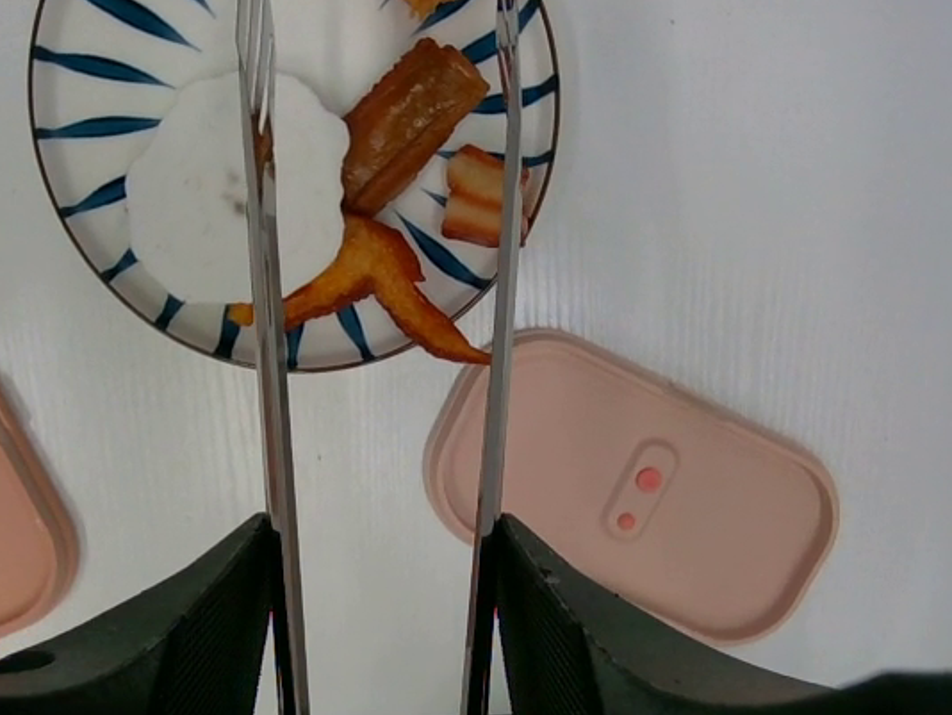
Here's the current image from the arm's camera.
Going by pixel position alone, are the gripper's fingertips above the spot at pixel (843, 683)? yes
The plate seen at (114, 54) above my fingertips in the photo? yes
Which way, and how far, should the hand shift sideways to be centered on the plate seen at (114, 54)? 4 inches to the left
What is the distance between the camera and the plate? approx. 11 inches
